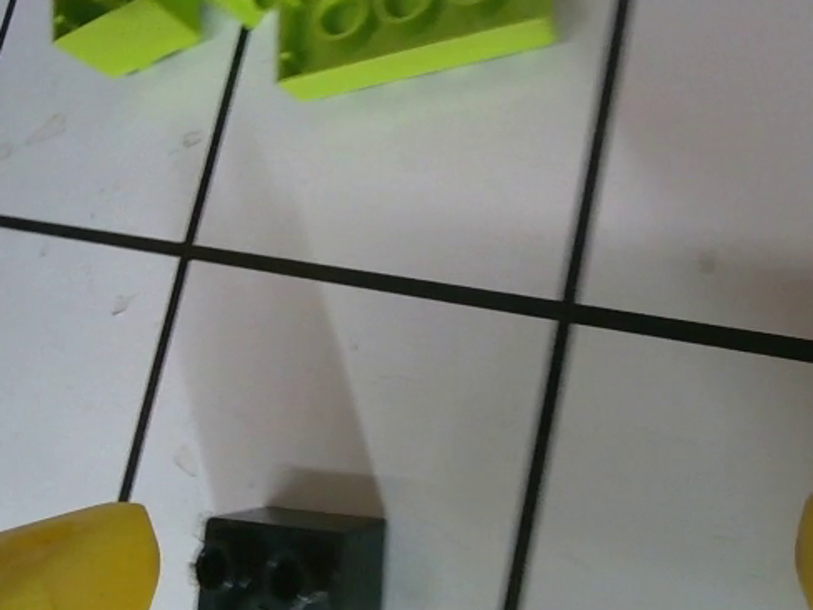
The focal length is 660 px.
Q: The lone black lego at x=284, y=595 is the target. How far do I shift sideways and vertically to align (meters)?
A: left by 0.033 meters and down by 0.029 meters
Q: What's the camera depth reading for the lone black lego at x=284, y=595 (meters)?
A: 0.117 meters
